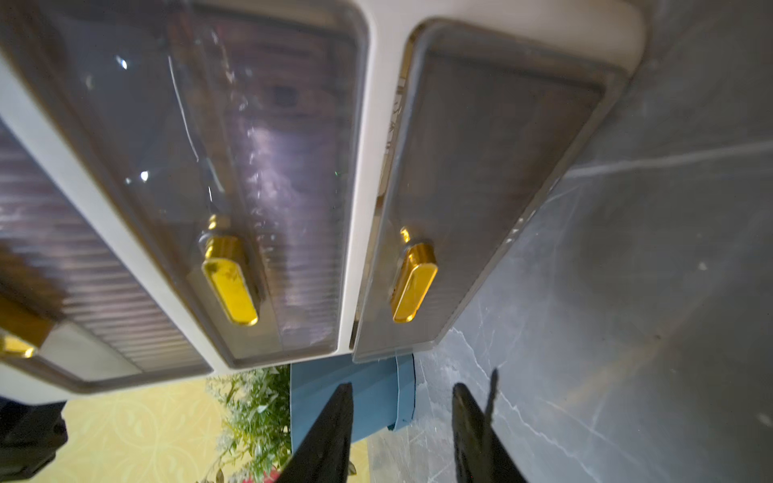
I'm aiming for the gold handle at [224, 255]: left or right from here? left
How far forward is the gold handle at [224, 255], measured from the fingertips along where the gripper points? approx. 2.1 cm
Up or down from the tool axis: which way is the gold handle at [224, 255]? up
